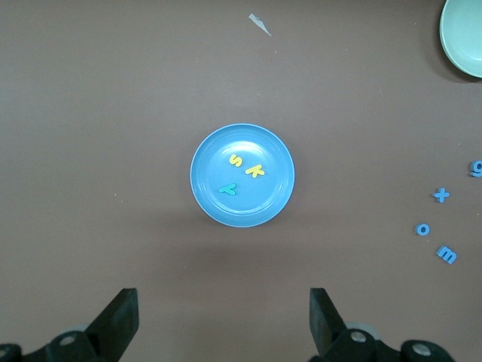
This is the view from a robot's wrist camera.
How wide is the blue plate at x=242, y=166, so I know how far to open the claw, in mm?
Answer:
Approx. 196 mm
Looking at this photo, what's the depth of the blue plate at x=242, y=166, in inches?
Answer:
Approx. 22.4 in
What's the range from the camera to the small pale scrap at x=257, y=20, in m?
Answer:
Approx. 0.545 m
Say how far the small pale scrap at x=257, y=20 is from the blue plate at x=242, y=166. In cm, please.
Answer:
Approx. 27.4 cm
